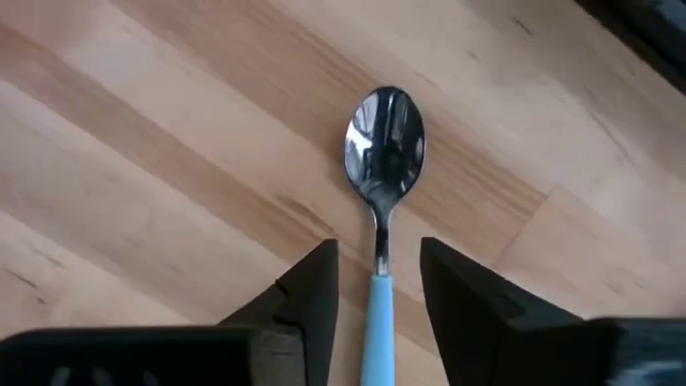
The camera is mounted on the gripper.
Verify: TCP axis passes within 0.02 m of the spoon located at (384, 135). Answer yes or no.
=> no
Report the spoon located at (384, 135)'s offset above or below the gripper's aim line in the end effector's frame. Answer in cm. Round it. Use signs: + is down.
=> -3
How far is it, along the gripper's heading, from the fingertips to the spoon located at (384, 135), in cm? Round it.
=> 4
